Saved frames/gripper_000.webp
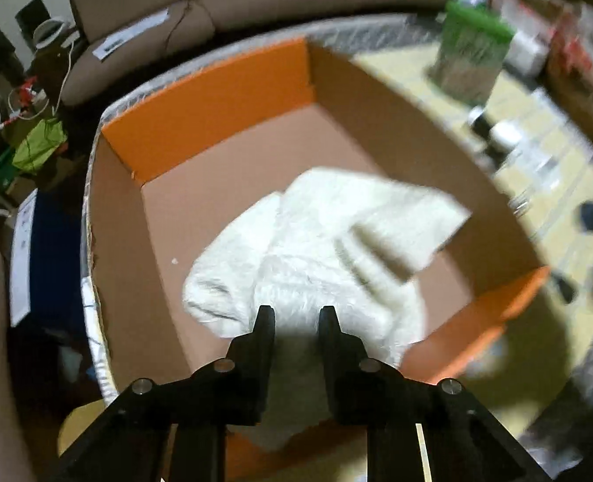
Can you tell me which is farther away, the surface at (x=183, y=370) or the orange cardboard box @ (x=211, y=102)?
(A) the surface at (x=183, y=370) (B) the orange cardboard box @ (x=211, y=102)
B
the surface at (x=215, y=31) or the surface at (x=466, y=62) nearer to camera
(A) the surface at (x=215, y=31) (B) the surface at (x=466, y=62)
B
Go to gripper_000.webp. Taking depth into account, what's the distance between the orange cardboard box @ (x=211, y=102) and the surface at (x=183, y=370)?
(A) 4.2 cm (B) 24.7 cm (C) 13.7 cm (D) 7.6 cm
B
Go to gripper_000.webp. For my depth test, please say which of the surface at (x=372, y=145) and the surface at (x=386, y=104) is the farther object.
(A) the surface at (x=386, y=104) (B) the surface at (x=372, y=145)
B
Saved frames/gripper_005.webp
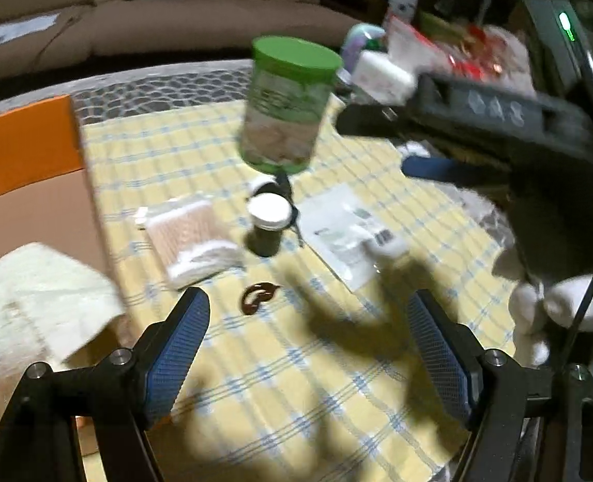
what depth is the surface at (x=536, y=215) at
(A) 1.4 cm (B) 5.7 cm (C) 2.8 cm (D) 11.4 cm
D
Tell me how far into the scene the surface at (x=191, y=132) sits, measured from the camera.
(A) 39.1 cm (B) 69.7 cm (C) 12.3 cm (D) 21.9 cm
A
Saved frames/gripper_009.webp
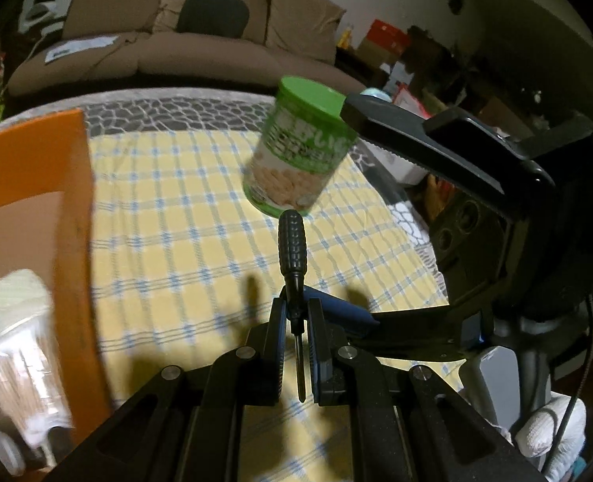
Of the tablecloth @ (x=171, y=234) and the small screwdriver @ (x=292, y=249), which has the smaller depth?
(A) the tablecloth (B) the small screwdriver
B
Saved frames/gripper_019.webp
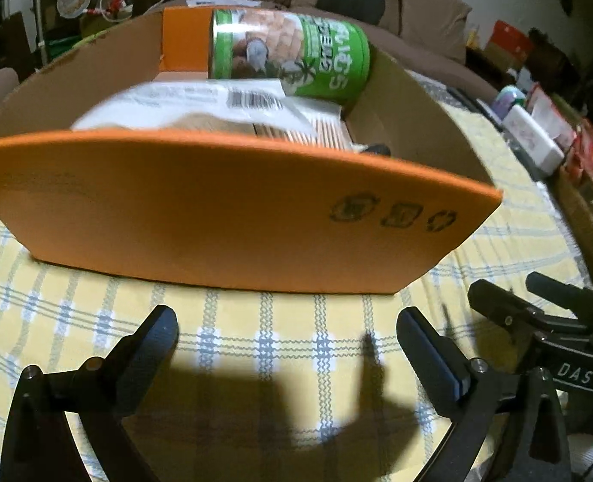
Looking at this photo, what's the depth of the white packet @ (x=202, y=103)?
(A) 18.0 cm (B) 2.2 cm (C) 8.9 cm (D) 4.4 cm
C
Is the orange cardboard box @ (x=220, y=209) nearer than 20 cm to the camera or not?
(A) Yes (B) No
A
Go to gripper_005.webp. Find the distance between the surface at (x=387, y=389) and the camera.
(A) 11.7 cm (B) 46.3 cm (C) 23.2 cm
C
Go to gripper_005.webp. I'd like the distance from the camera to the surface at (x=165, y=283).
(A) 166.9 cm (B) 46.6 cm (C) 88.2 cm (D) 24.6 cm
D
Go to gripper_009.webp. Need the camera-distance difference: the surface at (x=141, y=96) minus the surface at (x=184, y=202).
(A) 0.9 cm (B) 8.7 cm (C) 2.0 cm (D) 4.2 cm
B
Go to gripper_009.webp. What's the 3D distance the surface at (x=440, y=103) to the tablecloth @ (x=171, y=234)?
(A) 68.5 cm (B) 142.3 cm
A
